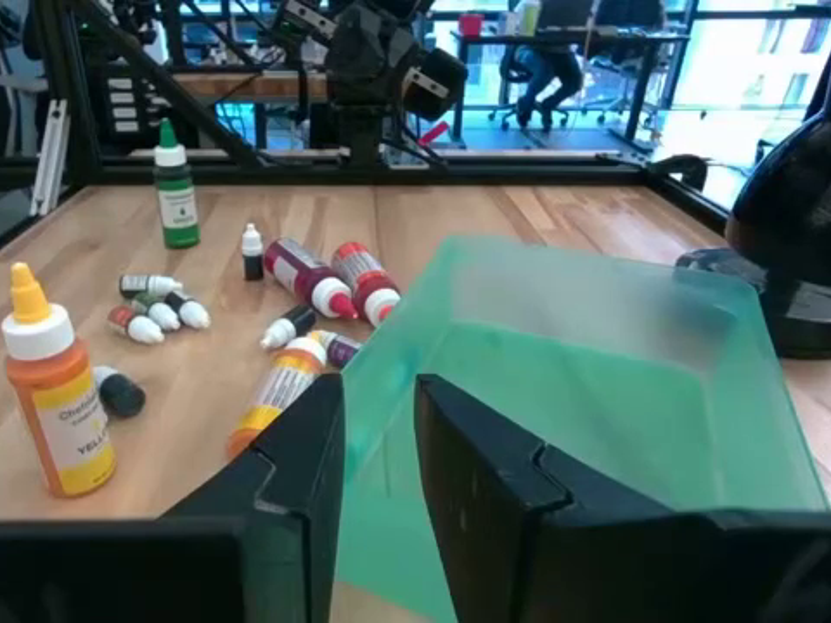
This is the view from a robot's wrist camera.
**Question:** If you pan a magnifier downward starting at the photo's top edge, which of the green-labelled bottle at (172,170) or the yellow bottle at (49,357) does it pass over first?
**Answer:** The green-labelled bottle

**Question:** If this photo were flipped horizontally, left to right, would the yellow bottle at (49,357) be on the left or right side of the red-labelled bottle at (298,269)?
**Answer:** Right

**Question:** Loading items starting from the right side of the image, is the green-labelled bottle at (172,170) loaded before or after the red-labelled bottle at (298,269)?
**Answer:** After

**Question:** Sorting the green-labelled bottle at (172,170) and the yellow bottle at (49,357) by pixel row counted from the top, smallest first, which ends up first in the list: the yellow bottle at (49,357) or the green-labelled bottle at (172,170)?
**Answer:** The green-labelled bottle

